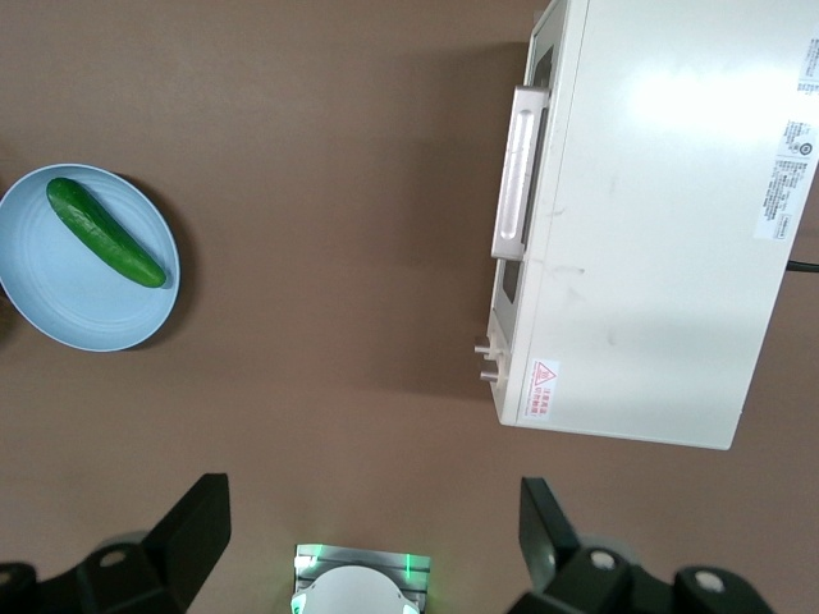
Prompt: Which side edge of the image is the cream-white toaster oven seen at (666, 218) not nearer to than the silver bar handle seen at (515, 168), right or left?
Response: Left.

Prompt: Keeping the cream-white toaster oven seen at (666, 218) visible while masking the silver bar handle seen at (515, 168), from which side of the image should a card slide in: left or right?
Response: Left.

